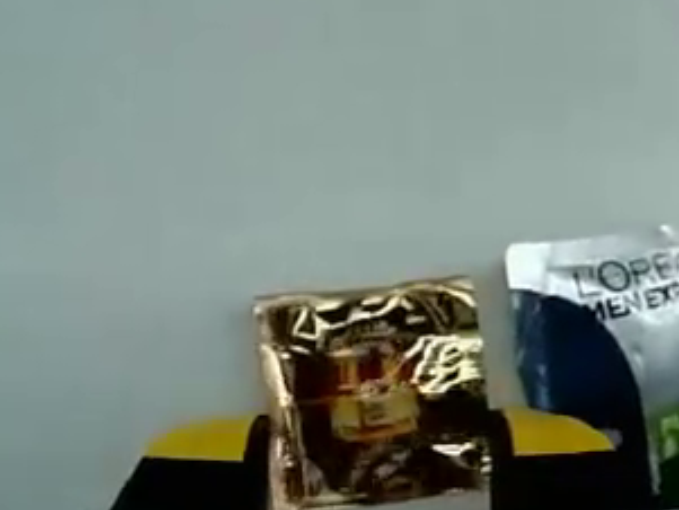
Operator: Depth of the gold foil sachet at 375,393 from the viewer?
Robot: 127 mm
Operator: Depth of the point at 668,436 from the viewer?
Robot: 121 mm
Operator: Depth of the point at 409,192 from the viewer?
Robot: 150 mm
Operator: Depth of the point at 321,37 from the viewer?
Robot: 169 mm
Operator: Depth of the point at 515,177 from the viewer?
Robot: 153 mm
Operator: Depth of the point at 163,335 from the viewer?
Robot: 136 mm
